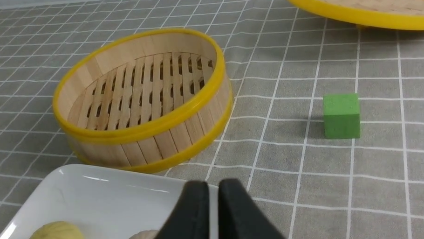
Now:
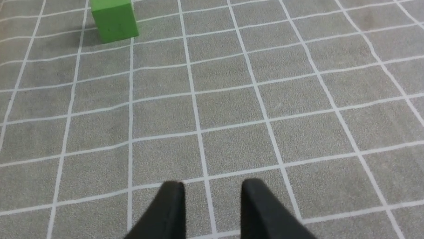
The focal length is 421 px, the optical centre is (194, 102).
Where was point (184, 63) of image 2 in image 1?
[402, 180]
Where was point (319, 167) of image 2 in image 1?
out of view
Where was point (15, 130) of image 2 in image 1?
hidden
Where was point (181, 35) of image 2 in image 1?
[402, 147]
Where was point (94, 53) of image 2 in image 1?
[317, 147]
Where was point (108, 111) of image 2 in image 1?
[328, 210]
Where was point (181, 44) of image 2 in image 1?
[401, 158]
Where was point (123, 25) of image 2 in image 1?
[347, 128]
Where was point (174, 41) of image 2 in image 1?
[394, 152]
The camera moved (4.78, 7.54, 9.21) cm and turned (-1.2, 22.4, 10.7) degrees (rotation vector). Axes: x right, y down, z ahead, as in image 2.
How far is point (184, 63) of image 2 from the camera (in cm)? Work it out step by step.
In image 1: (402, 180)
Lens distortion: small
Corrected for the turn = (402, 180) rotated by (1.2, -22.4, -10.7) degrees = (232, 142)
Shift in y = 142 - 63 = 79 px
Pixels from centre = 142 - 102 = 40 px
Depth = (focal length * move down - pixels from centre * move ahead) / shift = (421 * 7.54 - 40 * 9.21) / 79 = (3174.34 - 368.4) / 79 = 2805.94 / 79 = 35.5 cm
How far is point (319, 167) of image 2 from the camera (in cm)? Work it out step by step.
In image 1: out of view, so can't triangulate
Depth ≈ 26.6 cm
